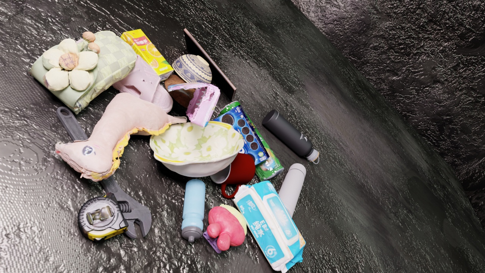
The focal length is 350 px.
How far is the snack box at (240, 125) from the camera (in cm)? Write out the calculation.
Edge pixels: (223, 108), (265, 161)
Actual size: about 16.7 cm
Size in the image = sqrt((265 - 223)^2 + (161 - 108)^2) = 68 px
Depth = focal length * actual size / size in the image = 350 * 16.7 / 68 = 86.0 cm
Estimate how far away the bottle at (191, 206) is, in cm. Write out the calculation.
Edge pixels: (196, 178), (191, 242)
Actual size: about 12.3 cm
Size in the image = sqrt((196 - 191)^2 + (242 - 178)^2) = 64 px
Depth = focal length * actual size / size in the image = 350 * 12.3 / 64 = 67.3 cm
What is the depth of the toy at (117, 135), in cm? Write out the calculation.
Edge pixels: (55, 149), (186, 119)
Actual size: about 24.6 cm
Size in the image = sqrt((186 - 55)^2 + (149 - 119)^2) = 134 px
Depth = focal length * actual size / size in the image = 350 * 24.6 / 134 = 64.3 cm
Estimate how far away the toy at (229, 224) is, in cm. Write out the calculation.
Edge pixels: (222, 204), (222, 251)
Actual size: about 9.3 cm
Size in the image = 251 - 204 = 47 px
Depth = focal length * actual size / size in the image = 350 * 9.3 / 47 = 69.3 cm
